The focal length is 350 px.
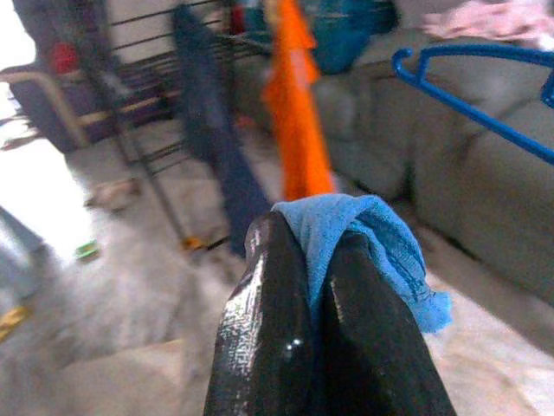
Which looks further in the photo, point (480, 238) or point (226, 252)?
point (226, 252)

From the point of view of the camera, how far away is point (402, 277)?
96mm

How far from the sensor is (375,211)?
87 mm

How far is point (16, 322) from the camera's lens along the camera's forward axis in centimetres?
103.0

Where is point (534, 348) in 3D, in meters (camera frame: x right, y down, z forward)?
(0.591, 0.323, 0.802)

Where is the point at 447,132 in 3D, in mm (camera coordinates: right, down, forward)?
(401, -182, 828)

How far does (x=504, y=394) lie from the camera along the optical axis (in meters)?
0.744

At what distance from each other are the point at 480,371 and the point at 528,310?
0.711 ft

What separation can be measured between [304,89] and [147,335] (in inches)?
29.85

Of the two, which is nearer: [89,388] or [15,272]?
[89,388]

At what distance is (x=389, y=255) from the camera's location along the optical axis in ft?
0.313

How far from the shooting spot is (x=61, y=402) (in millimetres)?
840

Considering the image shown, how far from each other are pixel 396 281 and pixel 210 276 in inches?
40.23

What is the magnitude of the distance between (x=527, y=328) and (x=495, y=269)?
0.491 ft

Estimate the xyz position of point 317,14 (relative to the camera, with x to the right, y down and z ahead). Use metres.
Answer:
(0.111, -0.562, 1.004)

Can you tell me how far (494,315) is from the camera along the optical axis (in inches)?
34.02

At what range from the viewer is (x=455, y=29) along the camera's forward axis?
794mm

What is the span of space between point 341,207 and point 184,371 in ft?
2.991

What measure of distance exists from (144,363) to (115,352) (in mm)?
96

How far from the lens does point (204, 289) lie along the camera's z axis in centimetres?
103.7
